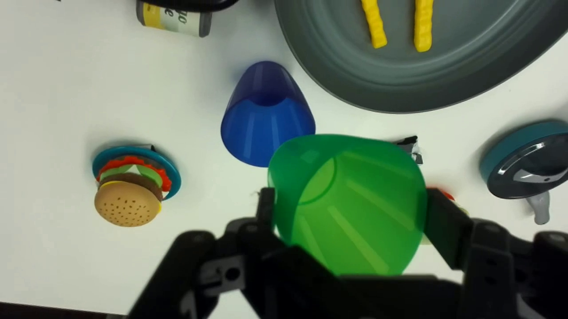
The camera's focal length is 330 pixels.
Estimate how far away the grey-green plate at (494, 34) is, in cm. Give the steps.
Physical span ≈ 21.0 cm
Edges: (295, 56), (538, 56)
Span in pixels = 538 - 295 = 243 px
Depth = focal length × physical span / span in pixels = 330 × 21.0 / 243 = 28.5 cm
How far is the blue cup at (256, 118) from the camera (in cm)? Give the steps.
Physical span ≈ 7.7 cm
Edges: (223, 142), (299, 88)
Span in pixels = √((299 - 223)² + (142 - 88)²) = 93 px
Depth = focal length × physical span / span in pixels = 330 × 7.7 / 93 = 27.3 cm
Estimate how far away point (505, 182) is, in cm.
39.2
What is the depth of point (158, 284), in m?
0.091
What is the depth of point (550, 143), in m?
0.357
